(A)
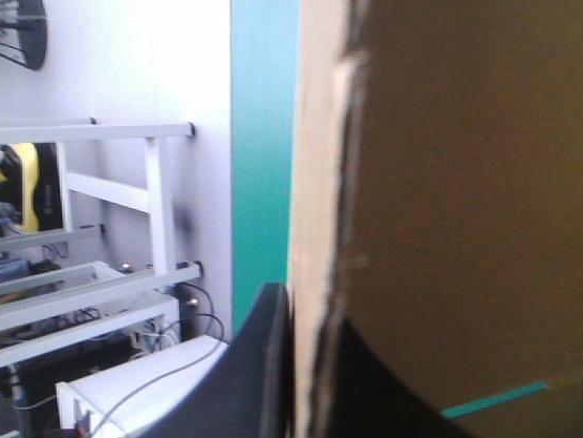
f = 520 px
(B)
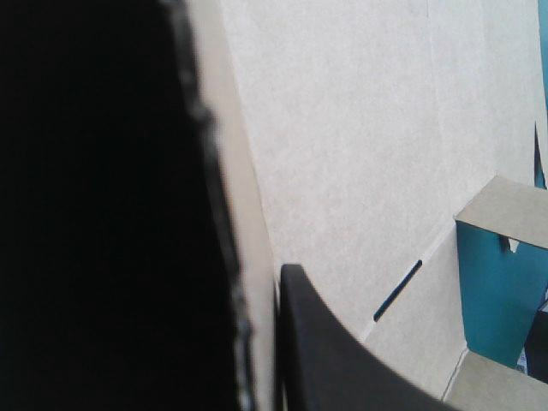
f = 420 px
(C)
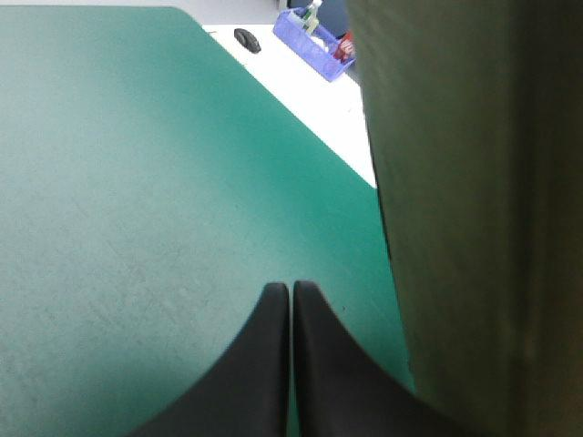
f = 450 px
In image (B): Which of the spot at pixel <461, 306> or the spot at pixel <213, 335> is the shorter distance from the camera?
spot at pixel <213, 335>
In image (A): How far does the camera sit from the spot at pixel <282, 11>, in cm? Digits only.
41.1
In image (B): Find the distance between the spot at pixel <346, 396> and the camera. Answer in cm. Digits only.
6.0
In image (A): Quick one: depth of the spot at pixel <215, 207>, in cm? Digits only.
191.7
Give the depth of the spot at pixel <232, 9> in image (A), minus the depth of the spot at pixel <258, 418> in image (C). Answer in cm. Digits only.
40.8
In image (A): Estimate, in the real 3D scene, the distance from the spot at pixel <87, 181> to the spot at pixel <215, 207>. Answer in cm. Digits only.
99.0
